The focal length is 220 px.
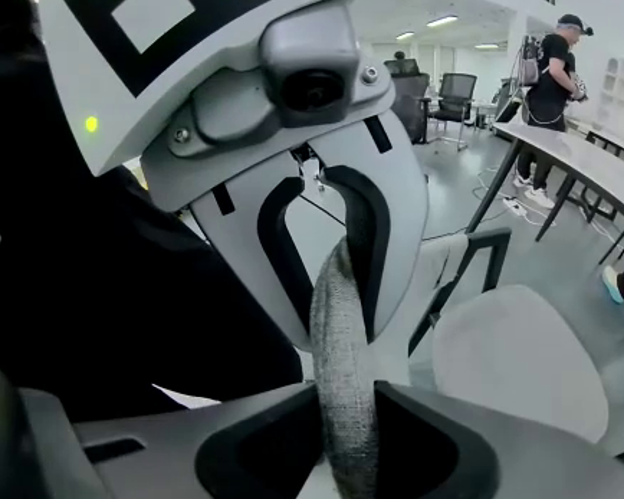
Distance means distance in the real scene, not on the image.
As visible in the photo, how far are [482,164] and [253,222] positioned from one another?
284.3 cm

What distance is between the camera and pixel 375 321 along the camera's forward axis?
0.118 metres

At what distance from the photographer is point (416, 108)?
1.494 meters

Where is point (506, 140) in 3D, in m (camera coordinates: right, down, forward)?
(3.154, -2.012, 2.619)

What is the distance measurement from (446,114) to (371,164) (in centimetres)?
314.9

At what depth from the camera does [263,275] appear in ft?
0.400

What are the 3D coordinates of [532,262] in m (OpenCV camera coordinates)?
(1.320, 0.035, 0.900)

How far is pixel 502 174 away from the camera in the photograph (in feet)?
2.207

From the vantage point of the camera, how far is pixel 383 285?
0.115 meters

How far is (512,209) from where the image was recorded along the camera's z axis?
49.42 inches

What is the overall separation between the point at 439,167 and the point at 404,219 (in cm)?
246.9

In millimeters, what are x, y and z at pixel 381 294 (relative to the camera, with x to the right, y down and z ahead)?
(39, 25, 116)

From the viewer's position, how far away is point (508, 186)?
59.03 inches

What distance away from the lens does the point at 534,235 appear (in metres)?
1.030

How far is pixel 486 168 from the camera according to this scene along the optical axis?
1851 millimetres
